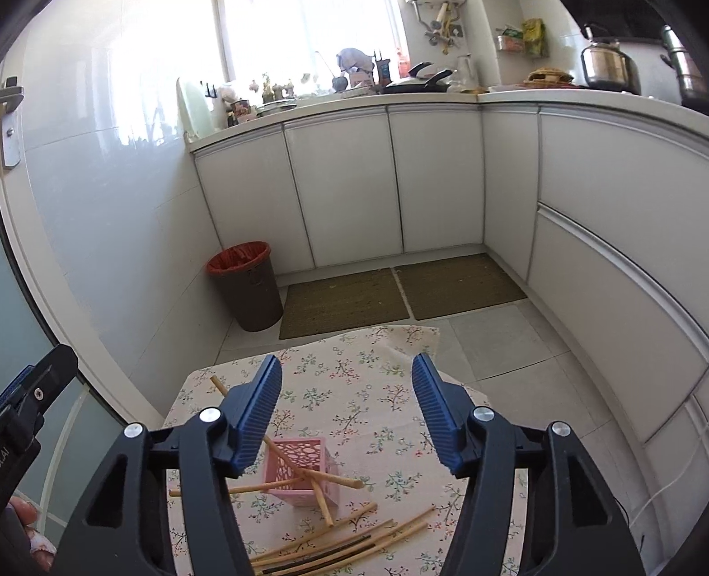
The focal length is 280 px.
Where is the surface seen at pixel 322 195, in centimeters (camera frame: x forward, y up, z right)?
(106.5, 37.0, -12.5)

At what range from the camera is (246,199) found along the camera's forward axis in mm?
1040

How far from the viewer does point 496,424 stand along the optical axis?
7.1 cm

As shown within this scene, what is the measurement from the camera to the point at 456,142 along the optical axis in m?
0.968

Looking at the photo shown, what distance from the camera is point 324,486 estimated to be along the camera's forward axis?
0.834ft

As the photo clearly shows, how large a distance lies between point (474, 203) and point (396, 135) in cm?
45.7

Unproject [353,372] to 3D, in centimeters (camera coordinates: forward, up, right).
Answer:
(49.6, -15.4, -0.2)

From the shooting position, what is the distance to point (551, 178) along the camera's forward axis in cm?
63.0

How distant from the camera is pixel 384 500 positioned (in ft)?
0.958

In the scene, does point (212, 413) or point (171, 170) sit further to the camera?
point (171, 170)

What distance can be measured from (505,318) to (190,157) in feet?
4.498

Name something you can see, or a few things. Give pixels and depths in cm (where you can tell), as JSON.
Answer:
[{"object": "red liner", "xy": [242, 257]}, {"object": "floral tablecloth", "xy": [371, 400], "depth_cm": 44.3}, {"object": "pink perforated holder", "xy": [303, 470], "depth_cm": 27.7}]

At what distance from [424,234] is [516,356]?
0.661m

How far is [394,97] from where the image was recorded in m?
0.857

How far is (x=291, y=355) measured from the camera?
54.2 cm

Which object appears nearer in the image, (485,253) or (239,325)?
(239,325)

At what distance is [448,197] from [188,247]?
1051mm

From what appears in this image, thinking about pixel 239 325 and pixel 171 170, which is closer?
pixel 171 170
